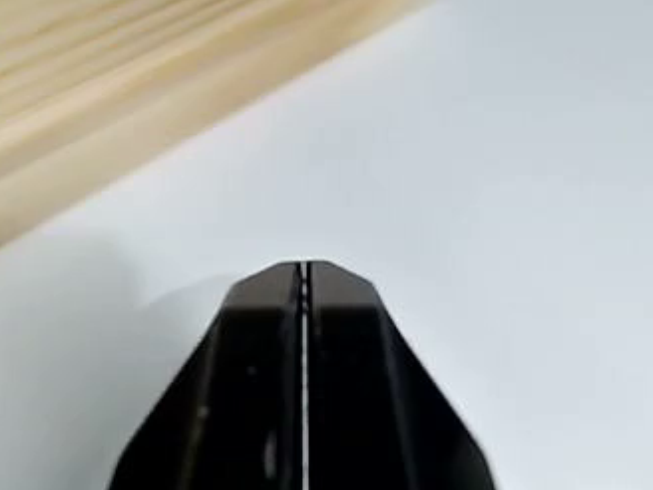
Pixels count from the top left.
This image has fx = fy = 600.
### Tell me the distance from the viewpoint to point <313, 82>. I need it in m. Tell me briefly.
0.16 metres.

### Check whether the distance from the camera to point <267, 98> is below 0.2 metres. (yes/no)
yes

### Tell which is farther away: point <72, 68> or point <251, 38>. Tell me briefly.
Point <251, 38> is further away.

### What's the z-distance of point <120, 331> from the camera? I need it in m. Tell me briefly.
Approximately 0.12 metres.

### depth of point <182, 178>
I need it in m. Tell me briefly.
Roughly 0.13 metres.

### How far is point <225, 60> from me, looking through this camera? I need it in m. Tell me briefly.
Roughly 0.13 metres.

